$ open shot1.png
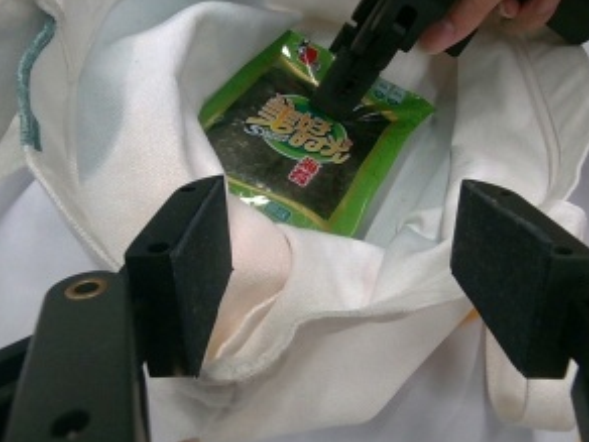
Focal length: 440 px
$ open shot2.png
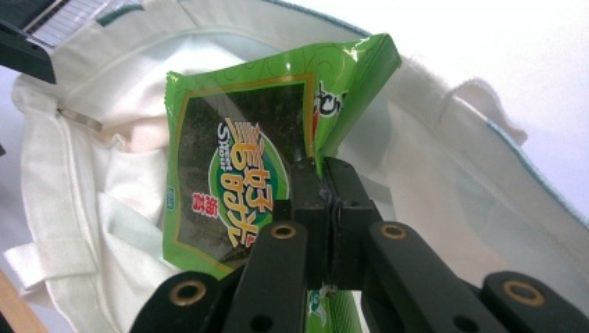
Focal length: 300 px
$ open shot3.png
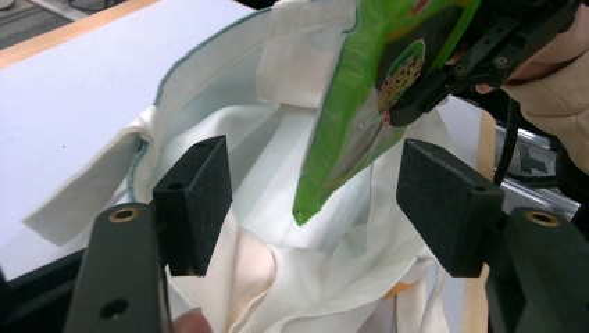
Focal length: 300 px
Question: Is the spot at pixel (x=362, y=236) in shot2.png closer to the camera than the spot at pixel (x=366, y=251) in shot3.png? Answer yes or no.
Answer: yes

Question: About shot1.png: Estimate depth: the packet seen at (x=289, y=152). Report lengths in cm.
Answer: roughly 23.1 cm

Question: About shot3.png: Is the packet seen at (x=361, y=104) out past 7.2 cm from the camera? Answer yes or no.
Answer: yes

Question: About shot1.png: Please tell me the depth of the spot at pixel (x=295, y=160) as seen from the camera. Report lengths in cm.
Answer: roughly 22.9 cm

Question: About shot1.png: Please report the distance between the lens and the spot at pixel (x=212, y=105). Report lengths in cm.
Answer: roughly 23.5 cm

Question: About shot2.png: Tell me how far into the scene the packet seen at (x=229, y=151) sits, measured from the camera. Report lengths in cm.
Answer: roughly 14.2 cm

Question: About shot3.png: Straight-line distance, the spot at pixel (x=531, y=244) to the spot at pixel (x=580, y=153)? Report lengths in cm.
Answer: roughly 34.0 cm

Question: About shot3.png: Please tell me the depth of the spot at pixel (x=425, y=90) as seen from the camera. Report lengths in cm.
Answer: roughly 18.2 cm

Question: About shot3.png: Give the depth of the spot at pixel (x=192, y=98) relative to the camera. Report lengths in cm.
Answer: roughly 20.9 cm

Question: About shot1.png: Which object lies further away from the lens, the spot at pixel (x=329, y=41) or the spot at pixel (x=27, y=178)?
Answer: the spot at pixel (x=329, y=41)

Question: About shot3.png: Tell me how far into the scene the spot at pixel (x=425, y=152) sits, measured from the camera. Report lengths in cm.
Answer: roughly 9.3 cm

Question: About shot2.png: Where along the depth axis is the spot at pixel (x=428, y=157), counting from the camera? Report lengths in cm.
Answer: roughly 16.3 cm

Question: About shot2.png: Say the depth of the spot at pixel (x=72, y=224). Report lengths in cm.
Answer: roughly 18.9 cm

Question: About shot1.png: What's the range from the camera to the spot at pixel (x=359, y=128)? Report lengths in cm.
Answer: roughly 24.6 cm

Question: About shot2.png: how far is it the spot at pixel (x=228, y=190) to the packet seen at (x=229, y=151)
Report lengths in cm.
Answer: roughly 1.9 cm

